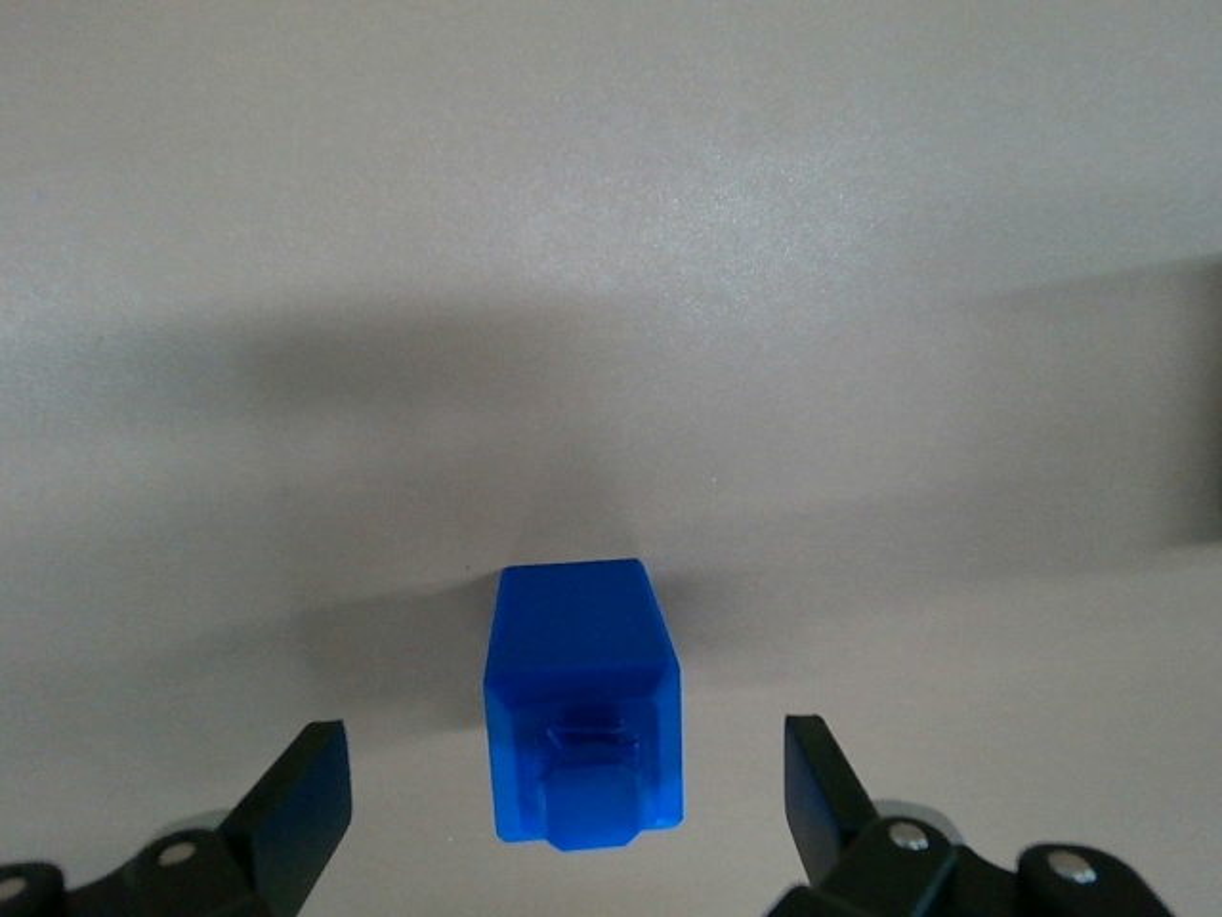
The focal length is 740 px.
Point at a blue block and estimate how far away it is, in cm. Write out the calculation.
Location: (583, 663)
Opposite edges: (487, 712), (677, 699)
Span in the image = sqrt((677 - 487)**2 + (712 - 699)**2) = 190 px
Physical span ~ 4.4 cm
Depth = focal length * physical span / span in the image = 740 * 4.4 / 190 = 17.1 cm
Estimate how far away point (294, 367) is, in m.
0.22
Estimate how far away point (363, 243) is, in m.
0.21
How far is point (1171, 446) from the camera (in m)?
0.24
